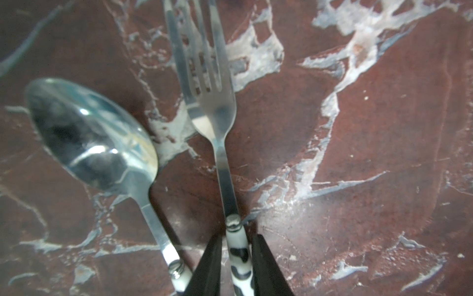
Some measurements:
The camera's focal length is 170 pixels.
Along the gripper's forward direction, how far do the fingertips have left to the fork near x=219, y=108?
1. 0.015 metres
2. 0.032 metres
1
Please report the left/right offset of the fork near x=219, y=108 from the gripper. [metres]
0.008 metres left
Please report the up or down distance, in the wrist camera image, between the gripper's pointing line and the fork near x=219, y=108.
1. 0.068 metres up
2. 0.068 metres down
1
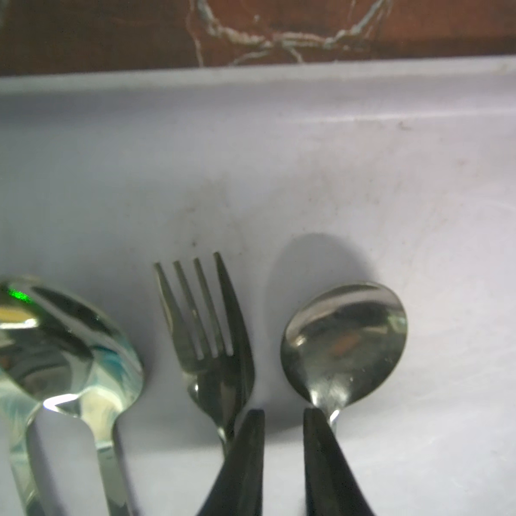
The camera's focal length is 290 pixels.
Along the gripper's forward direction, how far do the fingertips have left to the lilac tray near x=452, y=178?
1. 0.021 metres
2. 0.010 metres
1
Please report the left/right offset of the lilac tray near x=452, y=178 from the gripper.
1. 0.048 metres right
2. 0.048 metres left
1
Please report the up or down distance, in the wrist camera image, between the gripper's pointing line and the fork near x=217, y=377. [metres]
0.015 metres up
